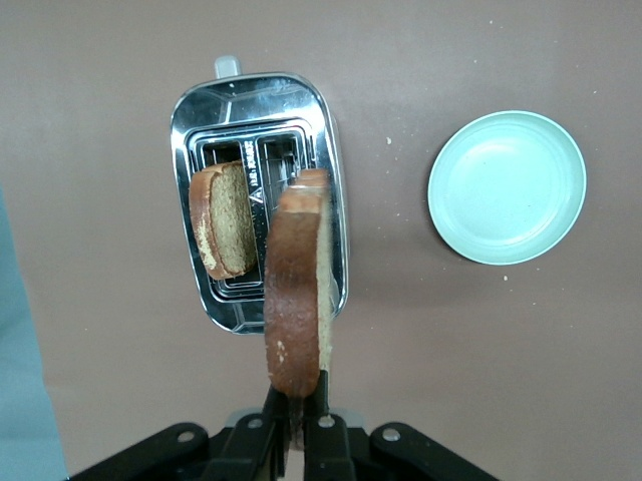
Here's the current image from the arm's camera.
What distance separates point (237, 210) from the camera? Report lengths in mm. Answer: It's roughly 380 millimetres from the lens.
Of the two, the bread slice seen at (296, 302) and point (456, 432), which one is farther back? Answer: That's point (456, 432).
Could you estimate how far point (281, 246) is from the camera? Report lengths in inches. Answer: Roughly 5.3 inches.
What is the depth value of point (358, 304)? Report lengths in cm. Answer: 57.3 centimetres from the camera.
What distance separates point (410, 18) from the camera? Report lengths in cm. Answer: I'd say 48.5 centimetres.
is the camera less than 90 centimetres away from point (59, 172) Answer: yes
